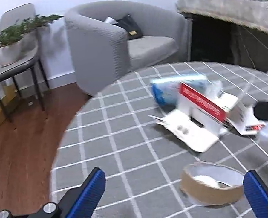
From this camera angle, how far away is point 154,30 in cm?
128.0

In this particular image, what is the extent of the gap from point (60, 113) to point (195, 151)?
1232 mm

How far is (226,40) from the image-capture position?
1529 millimetres

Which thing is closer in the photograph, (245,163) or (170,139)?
(245,163)

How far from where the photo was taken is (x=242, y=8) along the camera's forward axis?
853mm

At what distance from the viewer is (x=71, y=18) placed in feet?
3.110

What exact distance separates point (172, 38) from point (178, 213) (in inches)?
48.87

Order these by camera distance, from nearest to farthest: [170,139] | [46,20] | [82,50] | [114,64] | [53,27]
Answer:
[170,139] < [114,64] < [82,50] < [46,20] < [53,27]

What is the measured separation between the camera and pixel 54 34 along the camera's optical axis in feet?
4.554

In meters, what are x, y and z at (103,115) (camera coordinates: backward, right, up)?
(-0.278, -0.047, -0.009)

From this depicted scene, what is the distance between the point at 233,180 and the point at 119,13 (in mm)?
1423

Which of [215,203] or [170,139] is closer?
[215,203]

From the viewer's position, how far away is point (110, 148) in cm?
22.0

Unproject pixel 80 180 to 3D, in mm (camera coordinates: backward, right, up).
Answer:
(-186, -62, -76)

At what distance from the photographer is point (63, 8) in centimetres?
128.7

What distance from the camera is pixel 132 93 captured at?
0.317m

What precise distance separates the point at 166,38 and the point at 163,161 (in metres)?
1.166

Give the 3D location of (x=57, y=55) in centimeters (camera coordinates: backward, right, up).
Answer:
(-149.5, -69.6, 46.9)

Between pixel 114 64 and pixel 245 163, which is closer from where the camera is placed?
pixel 245 163

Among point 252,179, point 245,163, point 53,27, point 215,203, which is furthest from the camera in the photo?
point 53,27

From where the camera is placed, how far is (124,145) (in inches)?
8.70

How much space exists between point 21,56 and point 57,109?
19.70 inches

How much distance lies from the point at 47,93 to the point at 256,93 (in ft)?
5.448
